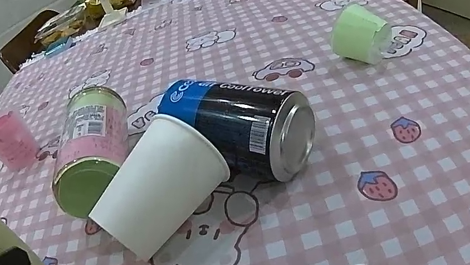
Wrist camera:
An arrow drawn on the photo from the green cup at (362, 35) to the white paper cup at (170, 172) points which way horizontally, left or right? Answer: left
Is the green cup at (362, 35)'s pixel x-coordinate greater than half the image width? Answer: yes
